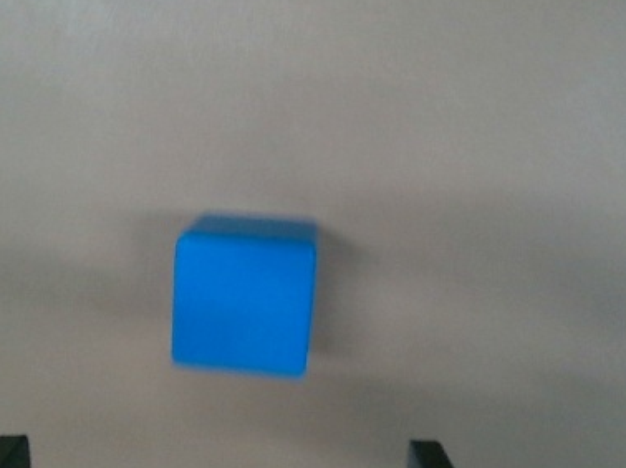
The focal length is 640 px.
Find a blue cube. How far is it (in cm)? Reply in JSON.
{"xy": [242, 293], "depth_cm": 22.5}
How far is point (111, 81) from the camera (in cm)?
25.8
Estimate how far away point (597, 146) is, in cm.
24.9
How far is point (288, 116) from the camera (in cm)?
25.6
